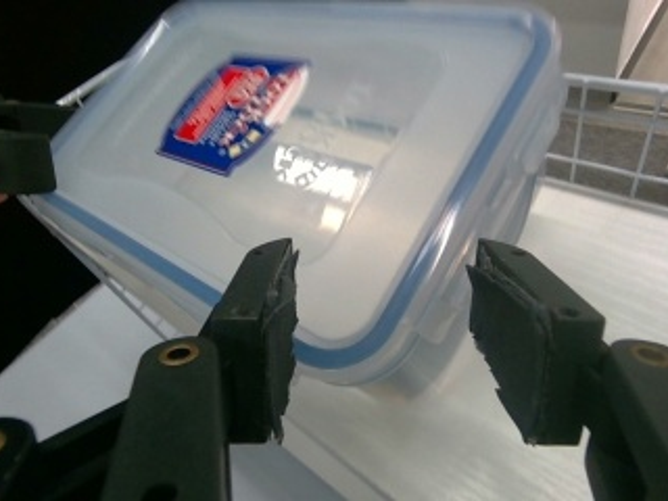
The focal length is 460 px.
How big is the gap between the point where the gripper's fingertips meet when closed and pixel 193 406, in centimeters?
6.2

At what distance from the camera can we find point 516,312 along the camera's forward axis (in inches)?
3.20

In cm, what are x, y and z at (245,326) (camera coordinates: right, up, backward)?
(-1.4, -1.2, -7.3)

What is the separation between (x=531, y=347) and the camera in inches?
2.96

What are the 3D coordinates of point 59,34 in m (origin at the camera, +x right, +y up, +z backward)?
(-0.568, 0.448, -0.947)

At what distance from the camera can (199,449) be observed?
2.06 inches

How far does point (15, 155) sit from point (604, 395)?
204 mm

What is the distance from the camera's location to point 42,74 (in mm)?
951

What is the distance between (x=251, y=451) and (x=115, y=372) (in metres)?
0.186

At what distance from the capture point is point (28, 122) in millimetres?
241

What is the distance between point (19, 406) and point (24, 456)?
0.523 m

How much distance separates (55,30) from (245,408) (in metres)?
1.132

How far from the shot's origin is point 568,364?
0.231 ft

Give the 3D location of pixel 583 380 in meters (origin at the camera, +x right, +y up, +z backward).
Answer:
(0.039, -0.021, -0.070)

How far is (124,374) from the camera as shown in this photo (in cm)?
46.1

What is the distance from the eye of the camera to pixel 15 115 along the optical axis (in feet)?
0.776

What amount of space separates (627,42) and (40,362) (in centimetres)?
168.5

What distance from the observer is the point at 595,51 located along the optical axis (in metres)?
1.375

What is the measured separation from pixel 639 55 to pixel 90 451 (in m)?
1.987
